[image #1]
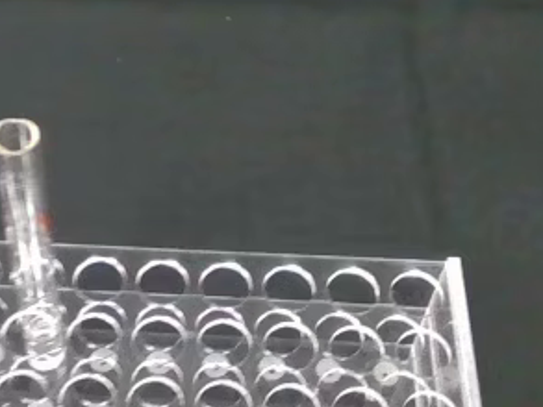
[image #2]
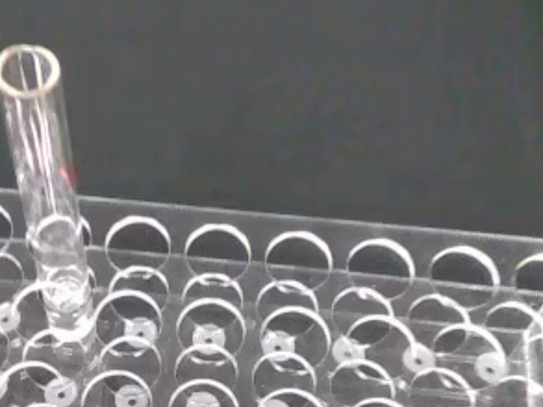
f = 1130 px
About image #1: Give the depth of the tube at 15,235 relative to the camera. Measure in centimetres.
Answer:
The camera is 39.5 cm from the tube at 15,235.
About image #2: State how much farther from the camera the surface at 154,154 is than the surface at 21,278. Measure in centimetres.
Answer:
By about 6.0 cm.
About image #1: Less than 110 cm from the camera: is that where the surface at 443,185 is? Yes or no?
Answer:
Yes
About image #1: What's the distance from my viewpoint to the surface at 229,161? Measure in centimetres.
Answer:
Close to 55.6 cm.
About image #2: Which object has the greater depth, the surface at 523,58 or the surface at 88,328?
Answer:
It would be the surface at 523,58.
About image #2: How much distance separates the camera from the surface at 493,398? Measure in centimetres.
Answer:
About 39.1 cm from the camera.
